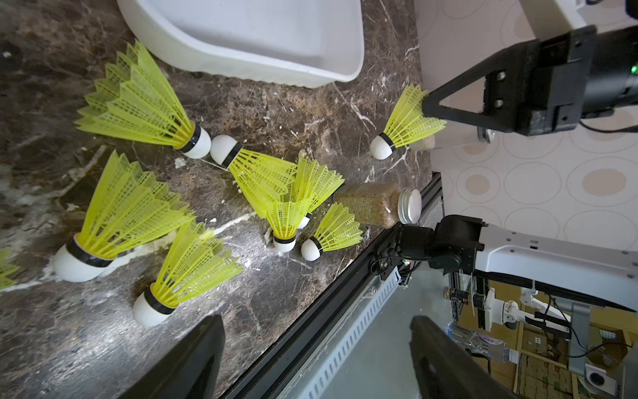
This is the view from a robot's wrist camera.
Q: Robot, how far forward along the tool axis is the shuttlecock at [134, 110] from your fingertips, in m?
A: I'd say 0.083m.
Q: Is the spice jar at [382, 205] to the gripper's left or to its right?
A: Right!
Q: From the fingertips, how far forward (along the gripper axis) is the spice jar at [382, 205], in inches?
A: I'd say 7.5in.
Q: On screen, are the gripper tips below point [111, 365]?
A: No.
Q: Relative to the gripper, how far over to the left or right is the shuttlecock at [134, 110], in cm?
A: Looks like 11.1cm to the left.
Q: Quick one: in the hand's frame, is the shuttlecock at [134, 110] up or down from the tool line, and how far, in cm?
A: Move the gripper 7.2cm up.
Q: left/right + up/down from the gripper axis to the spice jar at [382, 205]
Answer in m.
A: You'd move 0.086m to the right and 0.049m down.
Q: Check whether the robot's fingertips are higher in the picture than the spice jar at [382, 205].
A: No.
